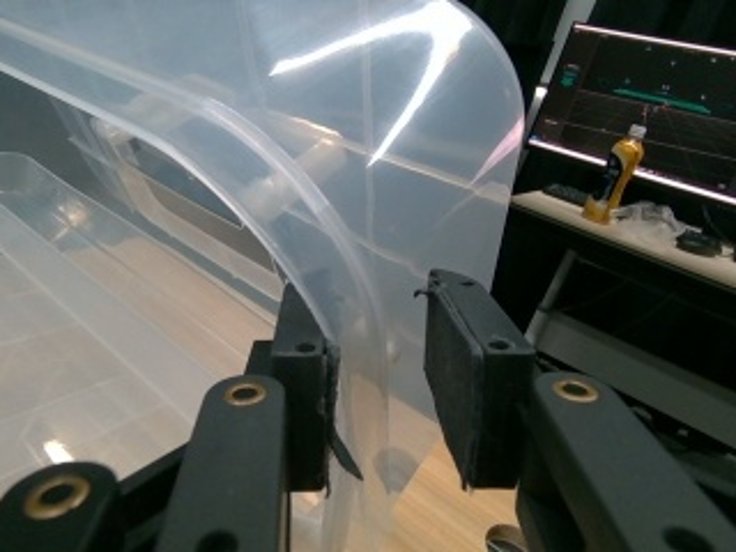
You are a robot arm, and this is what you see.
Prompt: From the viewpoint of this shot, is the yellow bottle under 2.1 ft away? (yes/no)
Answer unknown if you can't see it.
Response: No.

